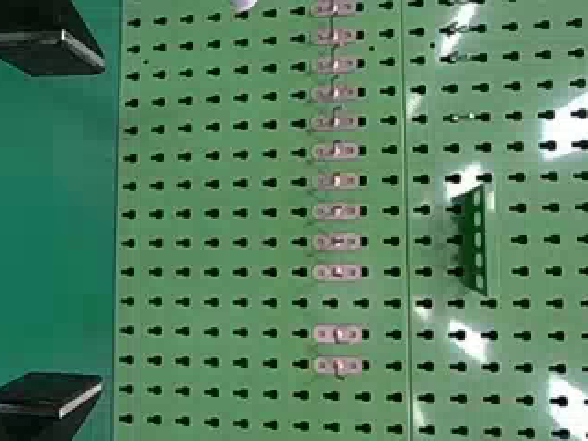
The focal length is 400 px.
(1) Is the spot at pixel [2, 79] further away from the camera than the spot at pixel [252, 76]? (Y/N)
Solution: N.
(2) Please give distance of the spot at pixel [427, 175] from the spot at pixel [304, 256]. Use inches. Just the number.
Solution: 10
(3) What's the distance to the spot at pixel [274, 190] from the camera position? Use inches. Just the number.
Solution: 26
(4) In this picture, how far from the camera is the spot at pixel [427, 175]? Use inches. Just the number.
Solution: 26
(5) How far away from the viewer does the spot at pixel [399, 210] sit? Use inches. Just the number.
Solution: 25
(6) i need the depth for the spot at pixel [304, 256]
Use inches. Just the number.
Solution: 26
(7) What is the distance between the camera and the spot at pixel [146, 109]? Use inches. Just the number.
Solution: 28
(8) What's the as-the-crow-flies distance from the spot at pixel [146, 109] to the spot at pixel [274, 190]? Use inches. Just the number.
Solution: 11
